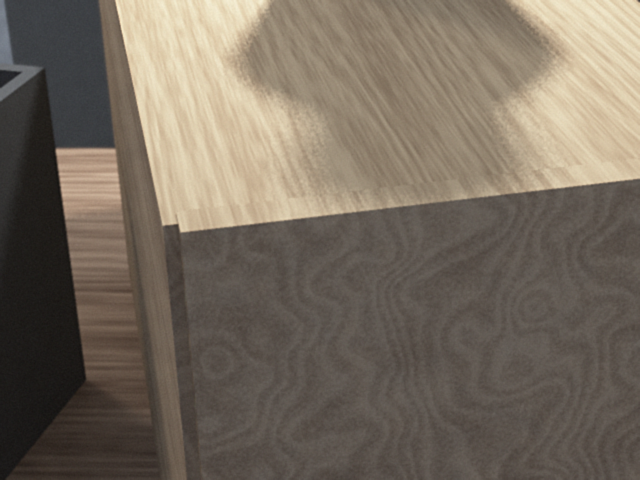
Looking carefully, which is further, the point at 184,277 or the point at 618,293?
the point at 618,293

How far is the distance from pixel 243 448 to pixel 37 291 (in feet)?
1.07

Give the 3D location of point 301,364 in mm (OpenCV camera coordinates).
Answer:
(-4, 30, 325)

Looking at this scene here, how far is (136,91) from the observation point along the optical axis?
377mm

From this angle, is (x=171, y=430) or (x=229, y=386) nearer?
(x=229, y=386)

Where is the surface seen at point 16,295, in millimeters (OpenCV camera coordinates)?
(-137, 25, 619)

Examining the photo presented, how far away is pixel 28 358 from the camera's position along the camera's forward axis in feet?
2.09

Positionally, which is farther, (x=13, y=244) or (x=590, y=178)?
(x=13, y=244)

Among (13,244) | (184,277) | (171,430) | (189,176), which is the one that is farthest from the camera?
(13,244)

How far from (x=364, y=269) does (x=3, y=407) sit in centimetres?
34.8

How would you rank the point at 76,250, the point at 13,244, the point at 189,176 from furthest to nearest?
the point at 76,250
the point at 13,244
the point at 189,176

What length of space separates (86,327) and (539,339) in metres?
0.45

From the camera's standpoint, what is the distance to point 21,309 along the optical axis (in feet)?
2.05

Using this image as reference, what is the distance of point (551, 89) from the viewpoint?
14.55 inches

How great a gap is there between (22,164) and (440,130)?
1.015ft

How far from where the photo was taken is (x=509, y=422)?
13.59 inches

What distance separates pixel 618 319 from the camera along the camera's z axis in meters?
0.34

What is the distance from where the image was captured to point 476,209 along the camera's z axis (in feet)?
1.03

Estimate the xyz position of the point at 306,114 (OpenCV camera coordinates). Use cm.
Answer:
(-0.4, -3.3, 35.9)

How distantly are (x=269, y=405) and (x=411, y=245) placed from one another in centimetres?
5.2

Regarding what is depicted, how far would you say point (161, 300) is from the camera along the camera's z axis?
1.198ft

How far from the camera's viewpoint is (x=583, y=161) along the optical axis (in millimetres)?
329

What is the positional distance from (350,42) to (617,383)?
0.13 m
